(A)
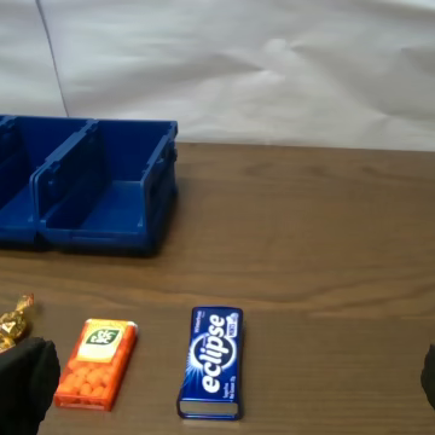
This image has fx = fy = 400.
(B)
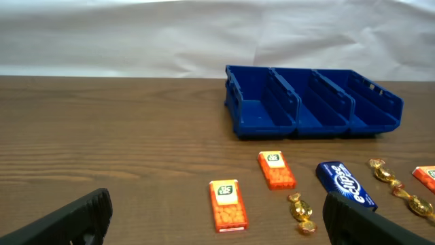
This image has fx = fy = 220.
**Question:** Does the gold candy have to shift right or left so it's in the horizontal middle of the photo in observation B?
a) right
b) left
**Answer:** b

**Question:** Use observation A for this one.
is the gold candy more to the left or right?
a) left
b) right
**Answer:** a

